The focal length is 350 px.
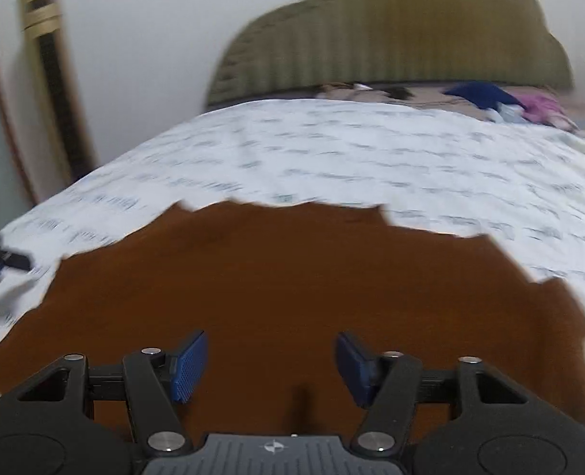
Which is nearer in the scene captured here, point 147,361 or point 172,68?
point 147,361

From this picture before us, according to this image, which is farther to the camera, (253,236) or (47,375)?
(253,236)

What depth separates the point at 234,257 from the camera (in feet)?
1.02

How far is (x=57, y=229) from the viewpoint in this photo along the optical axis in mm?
364

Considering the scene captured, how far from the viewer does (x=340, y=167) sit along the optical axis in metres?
0.47

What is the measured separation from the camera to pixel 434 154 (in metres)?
0.50

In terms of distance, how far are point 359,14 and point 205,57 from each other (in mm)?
580

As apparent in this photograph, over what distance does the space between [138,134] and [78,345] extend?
1.10 m

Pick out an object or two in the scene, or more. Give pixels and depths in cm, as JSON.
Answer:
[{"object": "tall gold tower fan", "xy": [52, 77], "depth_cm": 77.0}, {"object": "small brown garment", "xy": [277, 287], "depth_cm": 27.7}, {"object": "dark blue cloth", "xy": [482, 94], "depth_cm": 99.2}, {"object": "olive padded headboard", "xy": [396, 29], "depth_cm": 117.5}, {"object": "white printed bedsheet", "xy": [373, 153], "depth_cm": 50.6}]

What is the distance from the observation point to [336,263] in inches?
11.72

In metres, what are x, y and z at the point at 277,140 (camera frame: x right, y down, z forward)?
(-0.022, -0.153, 0.549)

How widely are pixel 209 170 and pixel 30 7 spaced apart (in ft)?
2.79

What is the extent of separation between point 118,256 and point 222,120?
1.452 ft

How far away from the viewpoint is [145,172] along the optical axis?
0.48 meters

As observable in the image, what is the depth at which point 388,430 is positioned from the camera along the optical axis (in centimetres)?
6.0

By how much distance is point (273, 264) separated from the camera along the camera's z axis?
0.990ft

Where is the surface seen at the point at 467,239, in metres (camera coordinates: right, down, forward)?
(0.170, 0.001, 0.319)

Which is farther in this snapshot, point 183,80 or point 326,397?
point 183,80
